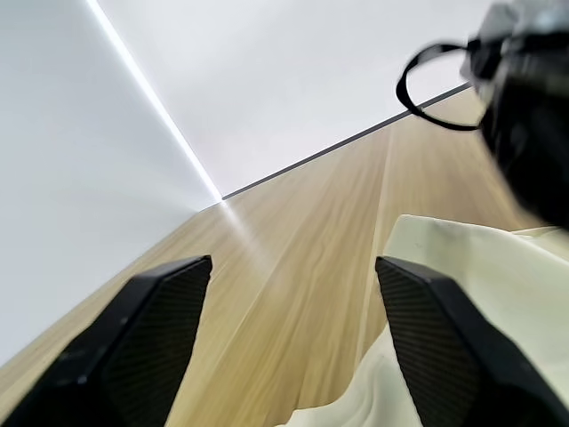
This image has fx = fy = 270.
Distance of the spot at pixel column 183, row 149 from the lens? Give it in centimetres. 88.2 centimetres.
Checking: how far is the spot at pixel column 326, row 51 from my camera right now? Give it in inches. 25.7 inches.
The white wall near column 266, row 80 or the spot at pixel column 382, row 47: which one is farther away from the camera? The white wall near column 266, row 80.
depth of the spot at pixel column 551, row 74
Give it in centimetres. 10.9 centimetres.
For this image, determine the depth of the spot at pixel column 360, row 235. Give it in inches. 12.5 inches.
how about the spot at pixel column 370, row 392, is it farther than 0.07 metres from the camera Yes.
